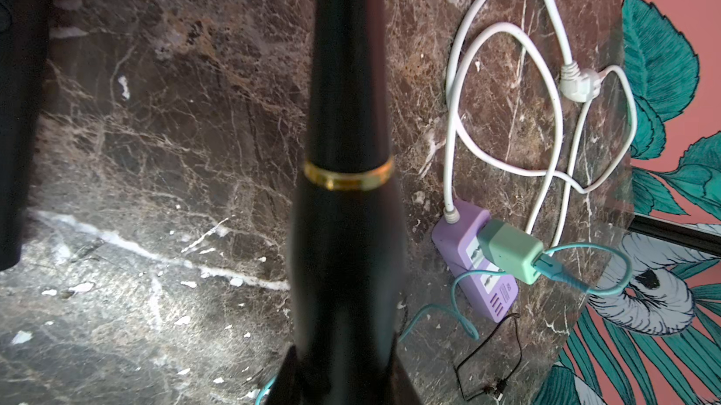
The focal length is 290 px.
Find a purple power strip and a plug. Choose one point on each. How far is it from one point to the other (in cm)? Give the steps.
Purple power strip: pixel (490, 292), depth ~ 31.8 cm
Plug: pixel (580, 84), depth ~ 33.3 cm
Offset across the image ~ 24.2 cm
Depth offset = 33.3 - 31.8 = 1.5 cm
Distance = sqrt(offset across the image**2 + depth offset**2) = sqrt(24.2**2 + 1.5**2) = 24.2 cm
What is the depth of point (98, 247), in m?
0.15
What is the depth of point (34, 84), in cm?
11.1
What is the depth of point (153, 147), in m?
0.15
